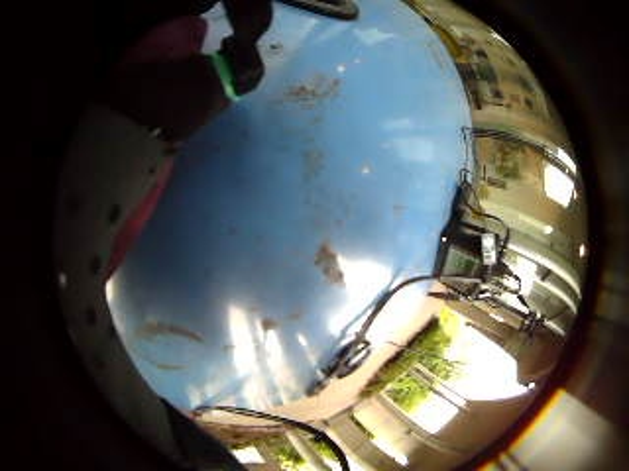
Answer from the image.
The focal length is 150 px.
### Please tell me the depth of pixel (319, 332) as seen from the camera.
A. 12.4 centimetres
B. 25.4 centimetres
A. 12.4 centimetres

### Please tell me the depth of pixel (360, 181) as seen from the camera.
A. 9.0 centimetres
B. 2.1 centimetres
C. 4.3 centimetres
A. 9.0 centimetres

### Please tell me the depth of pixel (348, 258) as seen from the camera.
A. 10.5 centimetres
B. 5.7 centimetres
A. 10.5 centimetres

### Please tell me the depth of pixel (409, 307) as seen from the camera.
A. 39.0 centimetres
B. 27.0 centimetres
B. 27.0 centimetres

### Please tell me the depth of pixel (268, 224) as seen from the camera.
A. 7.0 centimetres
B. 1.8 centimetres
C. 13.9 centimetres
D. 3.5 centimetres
A. 7.0 centimetres

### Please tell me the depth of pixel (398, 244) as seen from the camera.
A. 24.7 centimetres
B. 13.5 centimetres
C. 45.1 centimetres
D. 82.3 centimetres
B. 13.5 centimetres

